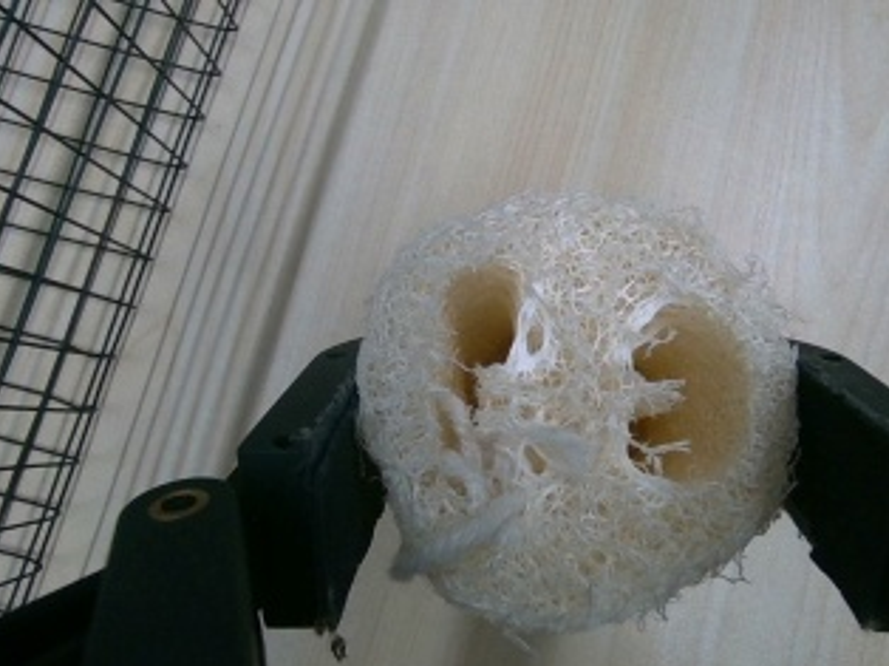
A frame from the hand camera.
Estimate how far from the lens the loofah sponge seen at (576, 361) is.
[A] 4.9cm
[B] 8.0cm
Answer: [B] 8.0cm
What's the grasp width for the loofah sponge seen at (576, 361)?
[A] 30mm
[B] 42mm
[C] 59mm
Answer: [C] 59mm
